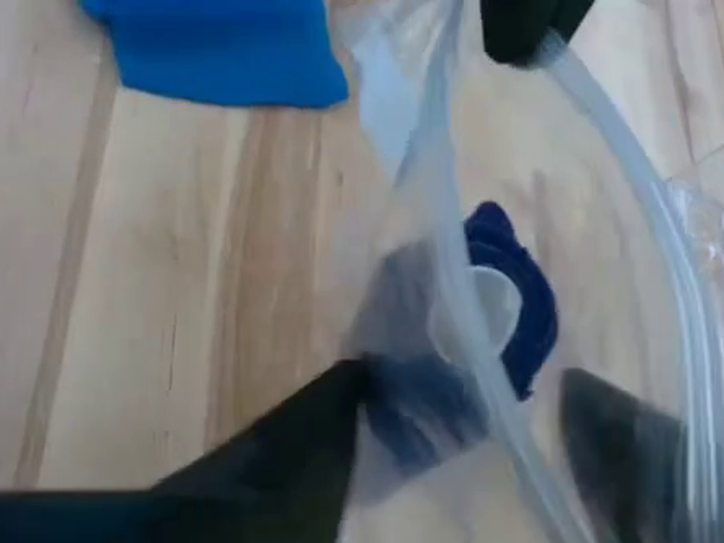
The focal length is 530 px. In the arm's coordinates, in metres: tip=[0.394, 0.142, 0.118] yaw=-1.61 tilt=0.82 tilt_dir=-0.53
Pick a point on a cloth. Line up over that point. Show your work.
Cloth: pixel (210, 51)
Spot straight below the gripper: (303, 430)
Error right in the image ~ -0.057 m
Error up in the image ~ 0.159 m
Image right, in the arm's axes = (cos(yaw), sin(yaw)) = (cos(-1.61), sin(-1.61)) = (-0.039, -0.999)
Image up, in the arm's axes = (-sin(yaw), cos(yaw)) = (0.999, -0.039)
Move = error right * image right + error up * image up = -0.057 * (-0.039, -0.999) + 0.159 * (0.999, -0.039) = (0.161, 0.051) m
Goal = tip + move = (0.394, 0.142) + (0.161, 0.051) = (0.555, 0.193) m
Distance to move = sqrt(0.161**2 + 0.051**2) = 0.169 m
Already lined up (within 0.02 m)? 0.169 >= 0.02, so no
